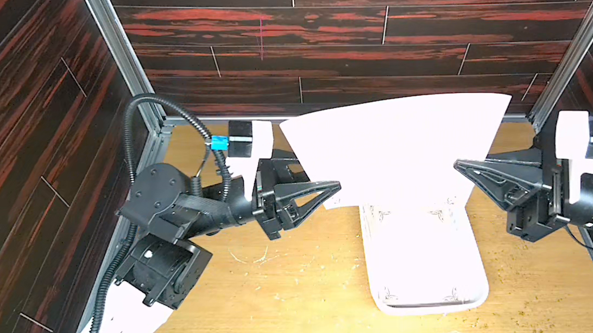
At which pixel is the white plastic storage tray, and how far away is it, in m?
(425, 258), 0.866 m
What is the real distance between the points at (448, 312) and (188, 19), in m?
0.918
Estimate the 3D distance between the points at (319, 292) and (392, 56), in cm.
63.9
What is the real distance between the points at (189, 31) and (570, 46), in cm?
99.2
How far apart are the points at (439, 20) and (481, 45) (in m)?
0.154
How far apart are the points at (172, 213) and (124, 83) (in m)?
0.838
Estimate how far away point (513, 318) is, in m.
0.854
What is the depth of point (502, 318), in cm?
85.6
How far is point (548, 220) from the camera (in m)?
0.375
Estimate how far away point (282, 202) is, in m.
0.447
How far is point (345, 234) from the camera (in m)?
0.987
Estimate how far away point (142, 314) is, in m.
0.430
